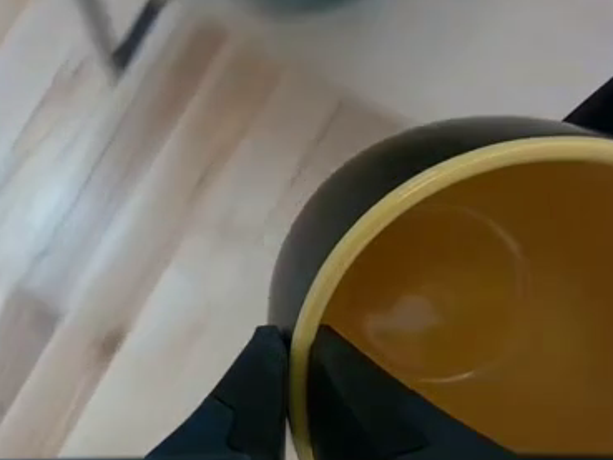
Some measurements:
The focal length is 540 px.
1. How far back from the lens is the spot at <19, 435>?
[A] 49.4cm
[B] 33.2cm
B
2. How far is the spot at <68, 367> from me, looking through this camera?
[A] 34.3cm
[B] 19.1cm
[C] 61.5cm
A
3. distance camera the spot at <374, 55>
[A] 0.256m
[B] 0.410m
B
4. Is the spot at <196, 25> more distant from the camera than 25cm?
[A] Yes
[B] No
A
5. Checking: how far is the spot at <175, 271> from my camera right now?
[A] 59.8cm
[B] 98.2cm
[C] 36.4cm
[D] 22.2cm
C
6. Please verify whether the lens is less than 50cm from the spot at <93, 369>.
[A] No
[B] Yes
B
